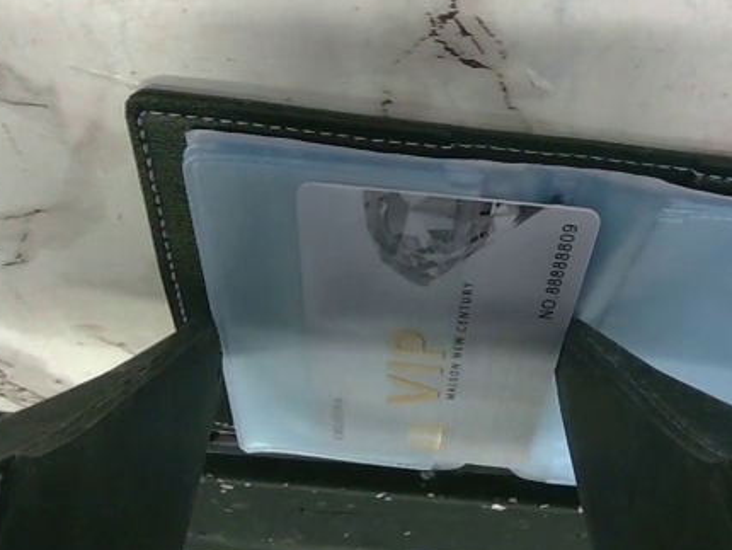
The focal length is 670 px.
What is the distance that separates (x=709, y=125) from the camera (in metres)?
0.110

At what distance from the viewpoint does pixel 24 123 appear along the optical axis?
0.131 meters

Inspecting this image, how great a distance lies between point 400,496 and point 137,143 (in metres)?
0.143

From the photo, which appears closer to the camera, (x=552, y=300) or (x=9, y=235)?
(x=552, y=300)

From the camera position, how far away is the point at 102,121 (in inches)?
5.05

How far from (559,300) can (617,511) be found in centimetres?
4.4

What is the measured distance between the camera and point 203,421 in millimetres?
137

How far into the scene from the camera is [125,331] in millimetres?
172

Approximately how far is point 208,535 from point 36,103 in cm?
17.9

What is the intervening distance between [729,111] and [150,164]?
104 millimetres

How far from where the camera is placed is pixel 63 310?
0.559 ft

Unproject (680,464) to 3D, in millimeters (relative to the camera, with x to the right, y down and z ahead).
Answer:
(38, 23, 78)

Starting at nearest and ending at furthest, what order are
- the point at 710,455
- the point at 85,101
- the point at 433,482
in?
the point at 710,455 < the point at 85,101 < the point at 433,482

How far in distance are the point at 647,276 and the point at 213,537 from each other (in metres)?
0.193

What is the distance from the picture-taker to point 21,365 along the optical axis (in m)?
0.190

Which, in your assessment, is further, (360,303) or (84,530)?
(360,303)

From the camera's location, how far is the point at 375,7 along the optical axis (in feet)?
0.344

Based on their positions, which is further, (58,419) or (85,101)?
(85,101)

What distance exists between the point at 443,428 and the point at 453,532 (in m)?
0.079

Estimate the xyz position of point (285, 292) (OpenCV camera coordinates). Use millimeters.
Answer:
(-17, 3, 141)

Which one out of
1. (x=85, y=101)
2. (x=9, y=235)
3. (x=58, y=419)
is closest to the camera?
(x=58, y=419)

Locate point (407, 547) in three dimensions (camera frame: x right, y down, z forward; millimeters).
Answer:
(15, 96, 239)

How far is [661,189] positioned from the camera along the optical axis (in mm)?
115
